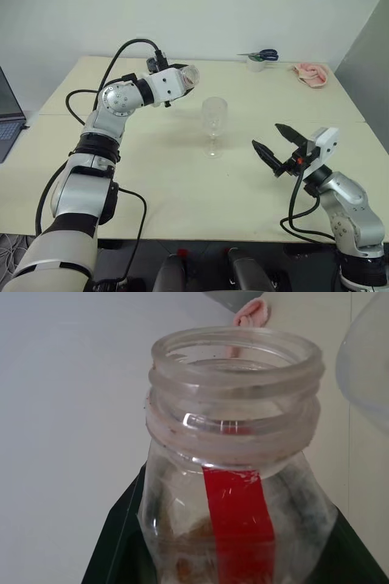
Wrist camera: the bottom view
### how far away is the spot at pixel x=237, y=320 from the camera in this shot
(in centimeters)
It's roughly 66.6 cm from the lens.

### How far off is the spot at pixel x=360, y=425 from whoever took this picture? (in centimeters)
About 26.6 cm.

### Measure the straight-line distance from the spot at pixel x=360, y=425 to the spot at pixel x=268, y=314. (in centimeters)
Estimated: 44.4 cm.

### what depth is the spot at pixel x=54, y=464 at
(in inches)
Approximately 19.3 in.

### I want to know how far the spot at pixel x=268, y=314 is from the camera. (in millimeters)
591 mm, roughly.

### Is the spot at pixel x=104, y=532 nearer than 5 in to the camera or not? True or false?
true

